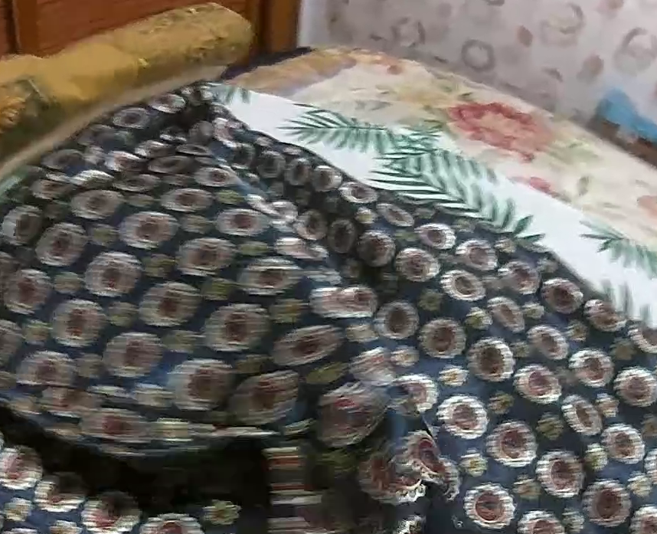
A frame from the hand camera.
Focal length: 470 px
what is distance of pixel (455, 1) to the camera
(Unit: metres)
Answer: The depth is 1.681 metres.
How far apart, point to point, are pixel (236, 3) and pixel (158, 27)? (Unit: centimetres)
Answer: They're about 96.3 centimetres apart.
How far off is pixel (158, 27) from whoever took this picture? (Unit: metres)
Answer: Depth: 0.355 metres.
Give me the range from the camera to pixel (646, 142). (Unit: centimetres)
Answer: I'd estimate 146.3 centimetres.
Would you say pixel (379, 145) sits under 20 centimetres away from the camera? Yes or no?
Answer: no
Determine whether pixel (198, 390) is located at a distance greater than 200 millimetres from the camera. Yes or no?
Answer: no
